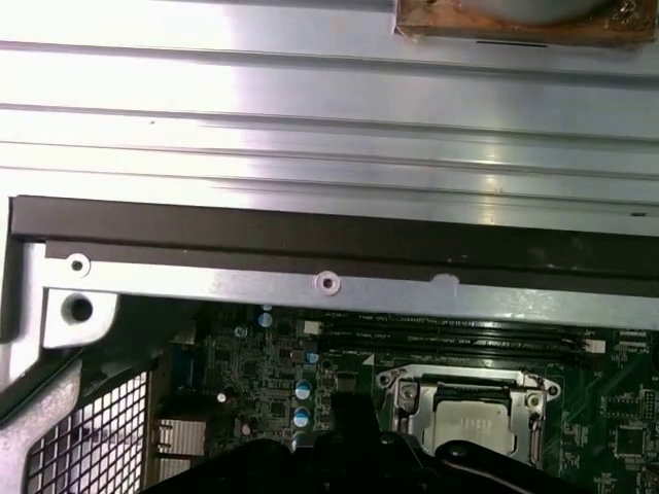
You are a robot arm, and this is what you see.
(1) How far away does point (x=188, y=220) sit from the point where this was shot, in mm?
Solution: 80mm
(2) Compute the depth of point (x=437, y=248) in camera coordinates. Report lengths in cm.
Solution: 7.9cm
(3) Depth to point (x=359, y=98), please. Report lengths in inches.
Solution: 10.0in
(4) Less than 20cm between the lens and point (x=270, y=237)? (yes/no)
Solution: yes
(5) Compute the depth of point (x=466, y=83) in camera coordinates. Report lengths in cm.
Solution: 25.5cm
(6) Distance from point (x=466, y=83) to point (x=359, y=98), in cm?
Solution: 6.8cm
